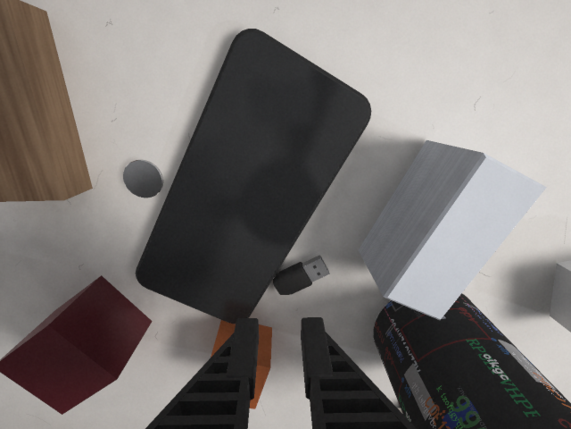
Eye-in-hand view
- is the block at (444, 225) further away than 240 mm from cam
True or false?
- False
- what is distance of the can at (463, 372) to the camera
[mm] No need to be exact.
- Roughly 122 mm
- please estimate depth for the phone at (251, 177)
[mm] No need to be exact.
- Roughly 148 mm
